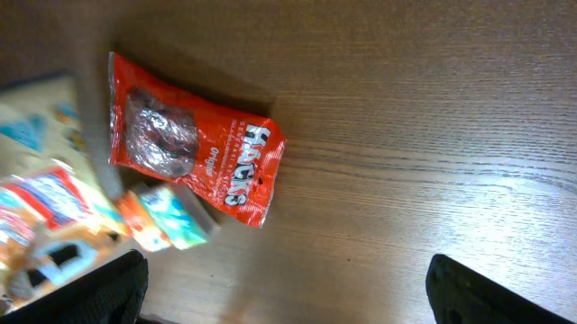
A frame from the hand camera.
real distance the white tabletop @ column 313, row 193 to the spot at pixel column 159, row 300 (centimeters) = Not visible.
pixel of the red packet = column 193, row 143
